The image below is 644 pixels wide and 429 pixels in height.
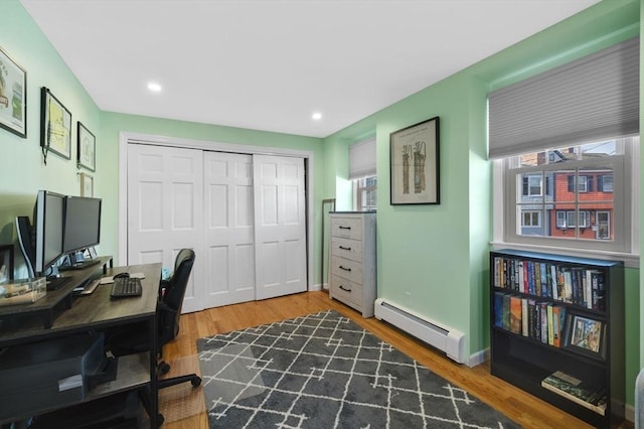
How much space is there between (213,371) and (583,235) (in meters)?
2.81

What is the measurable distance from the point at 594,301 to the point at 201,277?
11.9 ft

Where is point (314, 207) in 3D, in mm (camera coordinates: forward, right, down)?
(4293, -114, -99)

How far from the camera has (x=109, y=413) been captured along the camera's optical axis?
147 cm

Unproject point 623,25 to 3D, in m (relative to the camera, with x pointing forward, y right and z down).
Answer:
(1.60, 1.69, -1.06)

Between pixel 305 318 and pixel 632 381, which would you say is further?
pixel 305 318

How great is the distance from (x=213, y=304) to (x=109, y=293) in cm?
209

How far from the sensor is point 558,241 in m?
2.03

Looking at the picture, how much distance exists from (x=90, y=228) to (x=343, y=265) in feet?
8.34

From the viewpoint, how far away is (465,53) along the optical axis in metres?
2.03

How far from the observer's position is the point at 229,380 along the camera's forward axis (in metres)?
2.08

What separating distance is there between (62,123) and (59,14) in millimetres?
708

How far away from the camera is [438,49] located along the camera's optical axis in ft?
6.52

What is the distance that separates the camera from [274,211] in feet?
13.2

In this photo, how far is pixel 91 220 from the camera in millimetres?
2053

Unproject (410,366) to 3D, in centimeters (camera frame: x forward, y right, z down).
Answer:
(223, 69, 119)

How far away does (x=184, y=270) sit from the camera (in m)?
1.83

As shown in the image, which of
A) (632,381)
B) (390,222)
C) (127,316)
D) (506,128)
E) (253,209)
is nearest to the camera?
(127,316)

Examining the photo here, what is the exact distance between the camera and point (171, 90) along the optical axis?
2582 mm

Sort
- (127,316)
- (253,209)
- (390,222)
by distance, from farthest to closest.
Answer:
(253,209) → (390,222) → (127,316)

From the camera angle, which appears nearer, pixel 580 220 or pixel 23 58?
pixel 23 58

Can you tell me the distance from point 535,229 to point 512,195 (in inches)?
12.0

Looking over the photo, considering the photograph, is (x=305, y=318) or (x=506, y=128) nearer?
(x=506, y=128)
